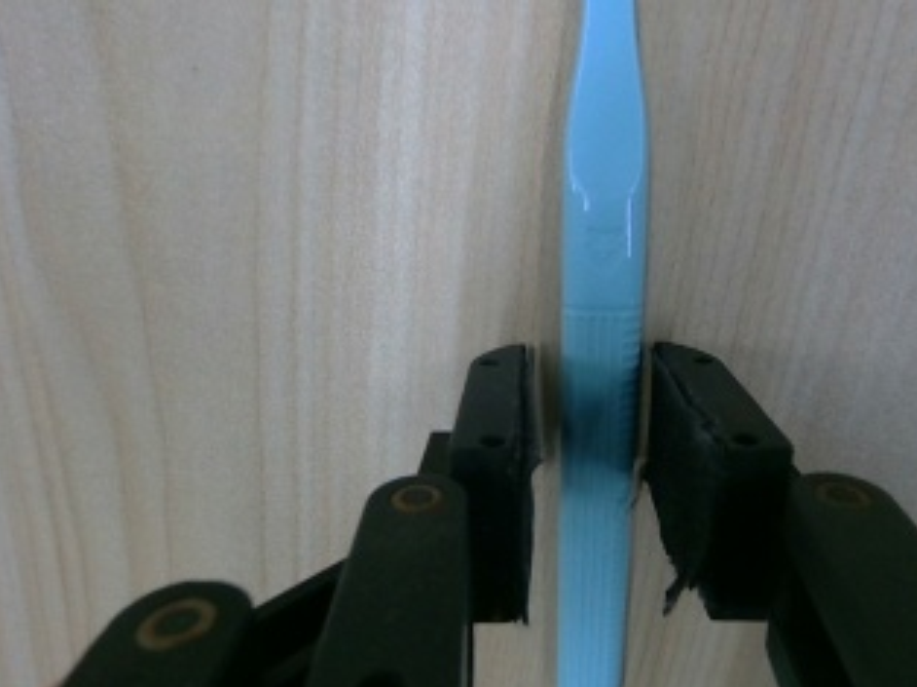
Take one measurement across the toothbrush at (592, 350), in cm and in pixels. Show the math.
Physical size: about 1.2 cm
Edge pixels: (563, 350), (639, 351)
Size in the image = sqrt((639 - 563)^2 + (351 - 350)^2) = 76 px
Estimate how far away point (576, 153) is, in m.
0.093
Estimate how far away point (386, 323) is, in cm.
10.8
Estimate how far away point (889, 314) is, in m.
0.103
